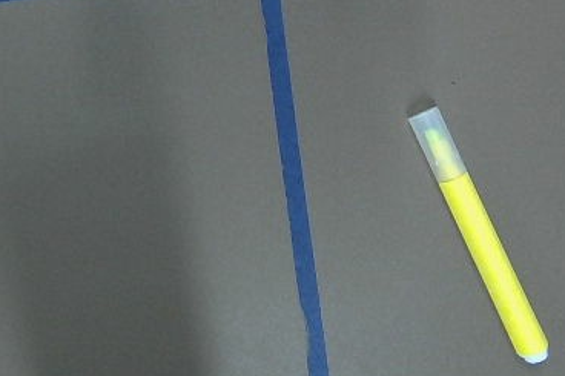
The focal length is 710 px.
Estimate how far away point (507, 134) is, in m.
0.354
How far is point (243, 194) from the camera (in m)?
0.357
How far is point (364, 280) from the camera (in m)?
0.357
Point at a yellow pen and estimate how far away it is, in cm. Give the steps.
Position in the image: (527, 336)
Edge pixels: (422, 113), (539, 362)
Apparent size = sqrt((539 - 422)^2 + (362 - 113)^2) = 275 px
Real size: about 13.8 cm
Depth = focal length * real size / apparent size = 710 * 13.8 / 275 = 35.6 cm
